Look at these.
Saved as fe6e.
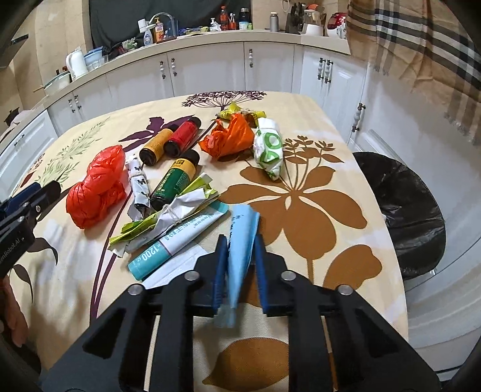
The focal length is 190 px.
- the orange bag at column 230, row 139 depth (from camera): 6.9 inches
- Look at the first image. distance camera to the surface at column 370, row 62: 13.4 inches
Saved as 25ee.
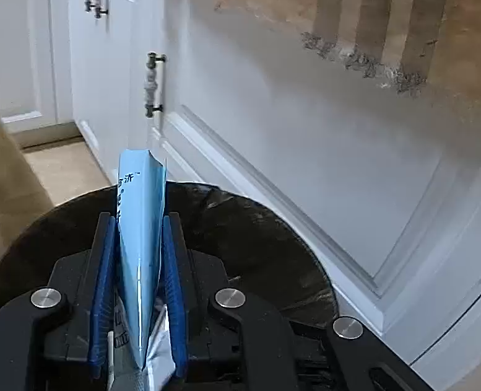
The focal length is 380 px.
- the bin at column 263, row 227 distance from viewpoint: 14.3 inches
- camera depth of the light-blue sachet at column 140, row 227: 4.4 inches
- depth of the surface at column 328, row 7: 10.2 inches
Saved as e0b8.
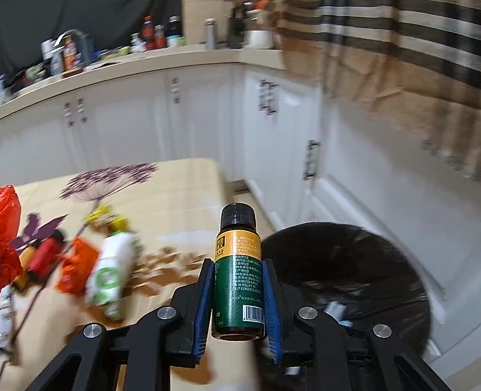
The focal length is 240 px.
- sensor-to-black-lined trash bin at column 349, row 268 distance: 14.7 inches
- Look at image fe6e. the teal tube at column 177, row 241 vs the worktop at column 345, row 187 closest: the teal tube
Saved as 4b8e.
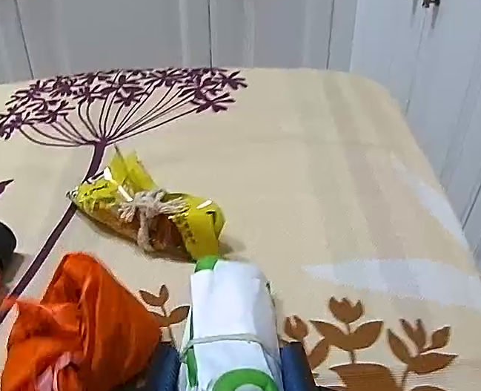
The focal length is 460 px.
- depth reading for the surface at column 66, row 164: 9.1 inches
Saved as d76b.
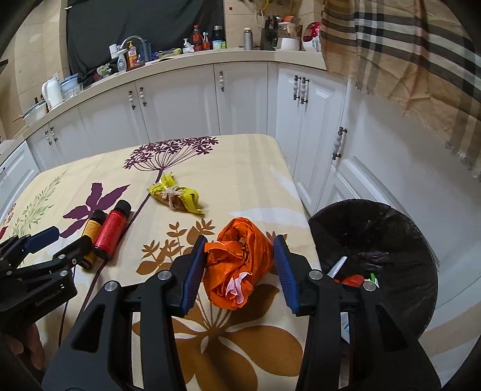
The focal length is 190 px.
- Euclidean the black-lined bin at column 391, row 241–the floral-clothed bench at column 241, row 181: 12.4 inches
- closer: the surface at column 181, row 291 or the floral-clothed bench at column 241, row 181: the surface at column 181, row 291
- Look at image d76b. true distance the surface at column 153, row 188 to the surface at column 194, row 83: 34.0 inches
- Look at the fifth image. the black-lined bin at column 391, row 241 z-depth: 10.5 inches
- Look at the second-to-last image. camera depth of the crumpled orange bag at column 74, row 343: 4.5 inches
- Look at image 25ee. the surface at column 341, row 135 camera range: 14.2 inches
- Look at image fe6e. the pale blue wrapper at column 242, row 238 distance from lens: 4.5 inches
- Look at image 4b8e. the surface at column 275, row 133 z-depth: 9.7 inches
